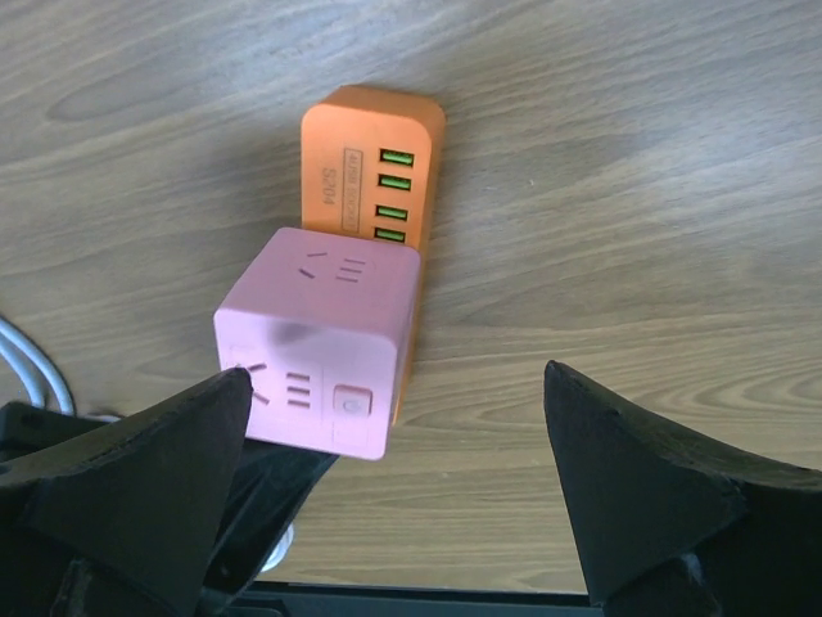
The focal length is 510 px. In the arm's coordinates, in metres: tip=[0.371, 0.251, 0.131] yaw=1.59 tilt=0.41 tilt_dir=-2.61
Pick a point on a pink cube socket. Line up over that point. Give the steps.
Pink cube socket: pixel (317, 315)
Spot straight below the gripper: (403, 358)
Error right in the picture ~ -0.027 m
Error up in the picture ~ 0.012 m
Picture right, in the arm's axes = (cos(yaw), sin(yaw)) = (cos(1.59), sin(1.59)) = (-0.019, 1.000)
Picture up, in the arm's axes = (-sin(yaw), cos(yaw)) = (-1.000, -0.019)
Move = error right * picture right + error up * picture up = -0.027 * (-0.019, 1.000) + 0.012 * (-1.000, -0.019) = (-0.011, -0.027) m
Target = tip + move = (0.371, 0.251) + (-0.011, -0.027) = (0.360, 0.224) m
Distance to move = sqrt((-0.011)**2 + (-0.027)**2) = 0.029 m
Lined up to begin with (within 0.02 m)? 0.029 >= 0.02, so no
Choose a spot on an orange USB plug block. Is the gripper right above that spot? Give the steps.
Orange USB plug block: pixel (373, 140)
Spot straight below the gripper: (403, 358)
Error right in the picture ~ -0.022 m
Error up in the picture ~ 0.054 m
Picture right, in the arm's axes = (cos(yaw), sin(yaw)) = (cos(1.59), sin(1.59)) = (-0.019, 1.000)
Picture up, in the arm's axes = (-sin(yaw), cos(yaw)) = (-1.000, -0.019)
Move = error right * picture right + error up * picture up = -0.022 * (-0.019, 1.000) + 0.054 * (-1.000, -0.019) = (-0.054, -0.023) m
Target = tip + move = (0.371, 0.251) + (-0.054, -0.023) = (0.317, 0.228) m
Distance to move = sqrt((-0.054)**2 + (-0.023)**2) = 0.059 m
Lined up (within 0.02 m)? 0.059 >= 0.02, so no
